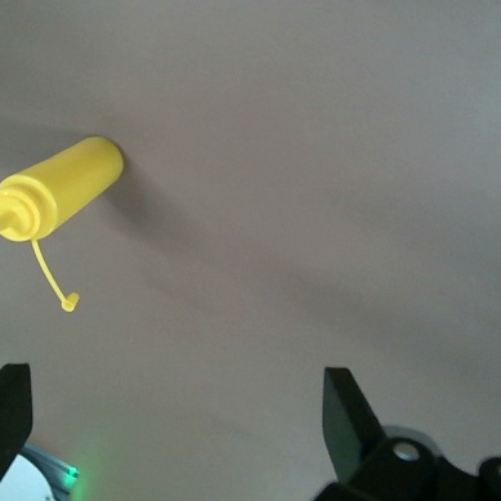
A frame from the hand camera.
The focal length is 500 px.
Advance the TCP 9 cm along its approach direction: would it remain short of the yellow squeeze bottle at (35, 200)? yes
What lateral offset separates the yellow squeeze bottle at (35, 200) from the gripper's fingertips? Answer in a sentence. Lining my fingers up with the yellow squeeze bottle at (35, 200) takes a sideways move of 0.108 m to the left.
